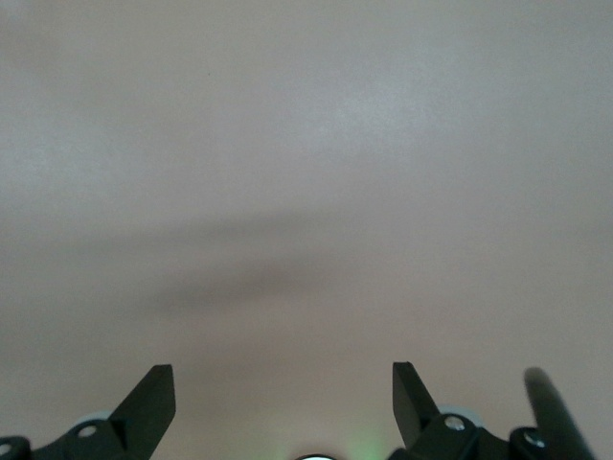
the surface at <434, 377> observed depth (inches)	26
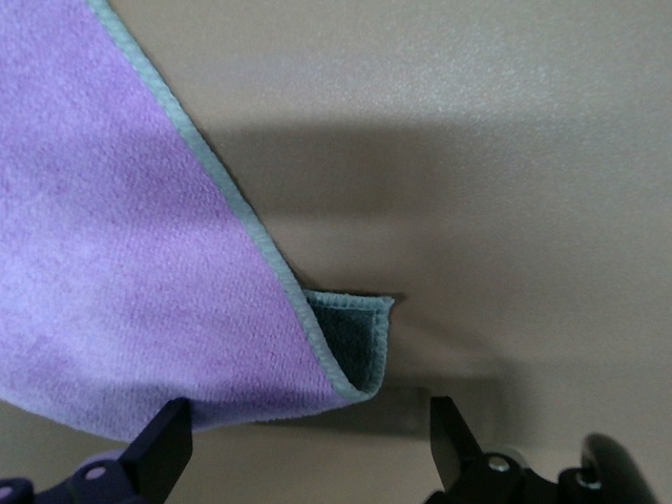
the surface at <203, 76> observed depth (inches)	5
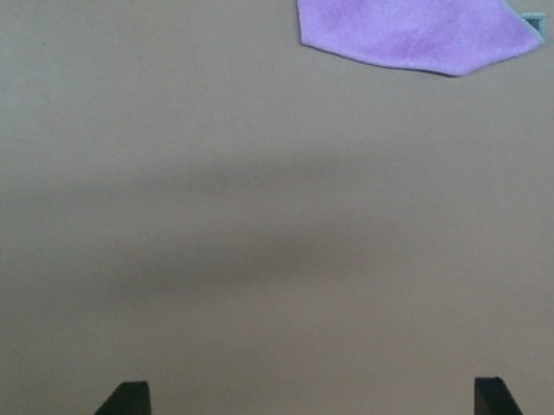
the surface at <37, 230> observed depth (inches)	25
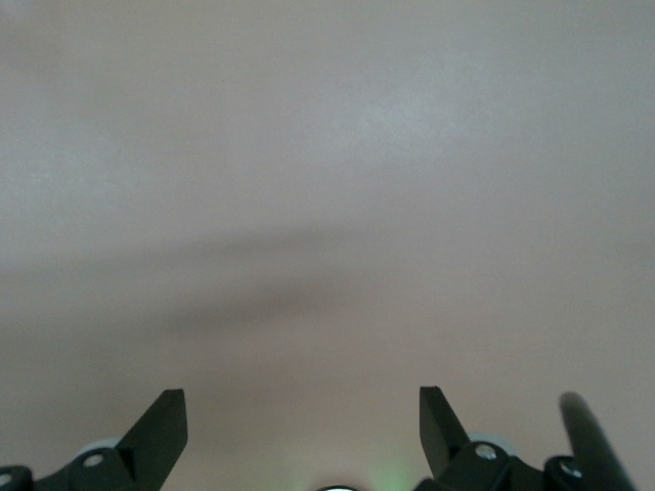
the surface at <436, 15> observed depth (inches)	22
